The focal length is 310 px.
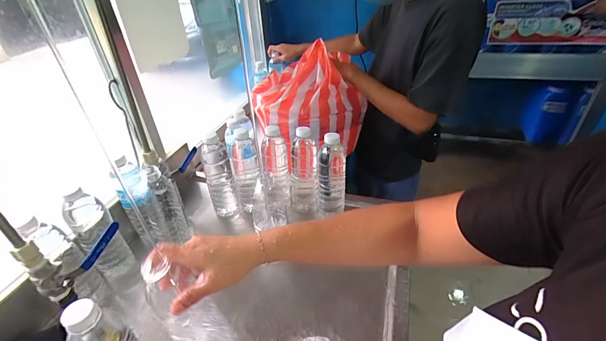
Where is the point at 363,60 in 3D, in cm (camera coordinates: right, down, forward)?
(24.4, -44.4, 123.7)

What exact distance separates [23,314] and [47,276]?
0.17m

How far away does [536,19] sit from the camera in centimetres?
114.3

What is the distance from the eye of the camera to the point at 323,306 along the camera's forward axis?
55.9 cm

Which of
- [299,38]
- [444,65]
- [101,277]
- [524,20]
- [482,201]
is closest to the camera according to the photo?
[482,201]

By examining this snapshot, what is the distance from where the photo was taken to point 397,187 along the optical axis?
1068 millimetres

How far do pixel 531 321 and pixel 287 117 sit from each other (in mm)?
691

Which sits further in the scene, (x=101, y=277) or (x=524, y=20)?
(x=524, y=20)

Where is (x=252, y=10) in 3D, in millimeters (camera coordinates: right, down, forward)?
(-207, -654, 1247)

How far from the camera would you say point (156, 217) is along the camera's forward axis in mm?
635

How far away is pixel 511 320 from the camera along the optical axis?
238 mm

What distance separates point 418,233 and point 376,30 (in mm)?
859

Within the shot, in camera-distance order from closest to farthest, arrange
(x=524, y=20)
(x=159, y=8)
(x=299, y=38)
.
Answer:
(x=159, y=8) → (x=524, y=20) → (x=299, y=38)

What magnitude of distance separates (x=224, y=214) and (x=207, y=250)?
1.193 feet

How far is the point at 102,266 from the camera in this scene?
0.59 m

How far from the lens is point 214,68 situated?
977mm

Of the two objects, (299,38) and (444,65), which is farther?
(299,38)

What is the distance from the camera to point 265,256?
37.9cm

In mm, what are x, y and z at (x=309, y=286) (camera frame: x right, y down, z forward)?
(13, 224, 589)

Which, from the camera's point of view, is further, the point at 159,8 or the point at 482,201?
the point at 159,8

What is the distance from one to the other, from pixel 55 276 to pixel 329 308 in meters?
0.44

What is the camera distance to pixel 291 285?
1.930 ft

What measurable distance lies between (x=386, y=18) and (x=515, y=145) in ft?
5.98
